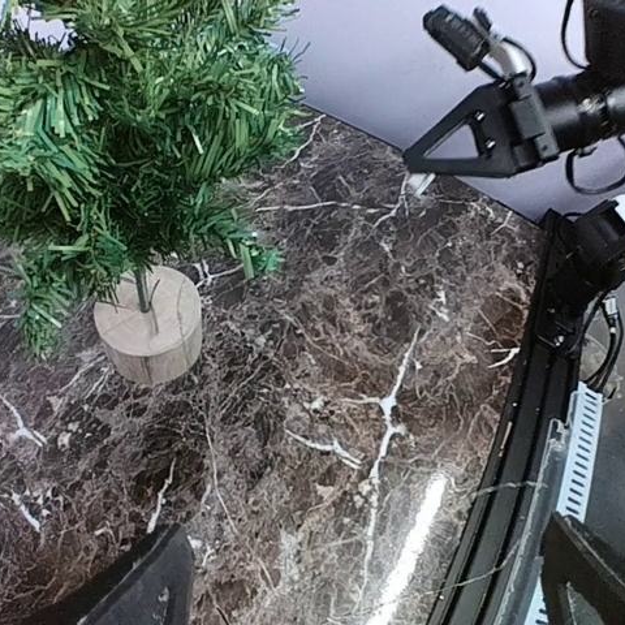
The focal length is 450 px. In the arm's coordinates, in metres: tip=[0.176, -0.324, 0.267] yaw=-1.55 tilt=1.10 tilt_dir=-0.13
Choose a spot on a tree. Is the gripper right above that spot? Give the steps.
Tree: pixel (98, 137)
Spot straight below the gripper: (272, 590)
Error right in the image ≈ -0.112 m
Error up in the image ≈ 0.137 m
Image right, in the arm's axes = (cos(yaw), sin(yaw)) = (cos(-1.55), sin(-1.55)) = (0.021, -1.000)
Image up, in the arm's axes = (-sin(yaw), cos(yaw)) = (1.000, 0.021)
Move = error right × image right + error up × image up = -0.112 × (0.021, -1.000) + 0.137 × (1.000, 0.021) = (0.135, 0.115) m
Goal = tip + move = (0.176, -0.324) + (0.135, 0.115) = (0.311, -0.209) m
Length of the move = √(0.135² + 0.115²) = 0.177 m
Lined up (within 0.02 m)? 0.177 ≥ 0.02, so no
